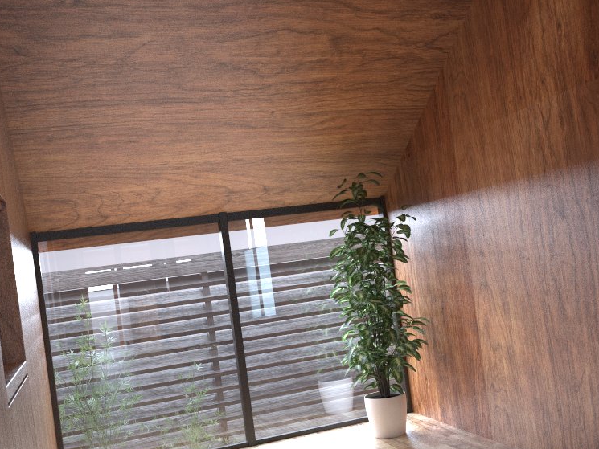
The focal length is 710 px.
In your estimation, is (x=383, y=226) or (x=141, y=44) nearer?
(x=141, y=44)

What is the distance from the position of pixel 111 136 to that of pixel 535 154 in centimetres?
221

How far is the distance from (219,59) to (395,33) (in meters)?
0.95

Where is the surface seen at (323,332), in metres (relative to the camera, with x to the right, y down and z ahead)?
(0.17, 0.75, 4.91)

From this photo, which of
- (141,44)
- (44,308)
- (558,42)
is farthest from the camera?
(44,308)

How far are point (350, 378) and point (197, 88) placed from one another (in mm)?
2309

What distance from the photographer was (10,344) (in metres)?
2.83

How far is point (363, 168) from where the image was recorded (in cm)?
476

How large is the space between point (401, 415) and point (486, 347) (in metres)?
0.77

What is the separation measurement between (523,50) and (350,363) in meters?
2.15

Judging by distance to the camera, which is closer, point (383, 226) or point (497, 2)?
point (497, 2)

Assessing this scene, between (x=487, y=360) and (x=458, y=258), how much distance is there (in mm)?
618

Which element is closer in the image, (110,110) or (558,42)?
(558,42)

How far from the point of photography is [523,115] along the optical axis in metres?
3.49

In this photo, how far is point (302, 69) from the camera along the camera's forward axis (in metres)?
3.88

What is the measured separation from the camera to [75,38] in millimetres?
3335

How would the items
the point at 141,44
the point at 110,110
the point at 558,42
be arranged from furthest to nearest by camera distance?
the point at 110,110 > the point at 141,44 > the point at 558,42

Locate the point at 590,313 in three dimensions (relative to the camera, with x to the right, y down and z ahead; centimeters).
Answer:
(130, 40, 316)

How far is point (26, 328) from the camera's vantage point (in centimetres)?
306

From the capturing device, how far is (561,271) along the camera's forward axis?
3.33 m

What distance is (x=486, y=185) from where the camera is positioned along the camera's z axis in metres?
3.85

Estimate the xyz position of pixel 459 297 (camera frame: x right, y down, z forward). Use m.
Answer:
(0.96, 0.44, 4.24)

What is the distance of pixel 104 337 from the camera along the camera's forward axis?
176 inches
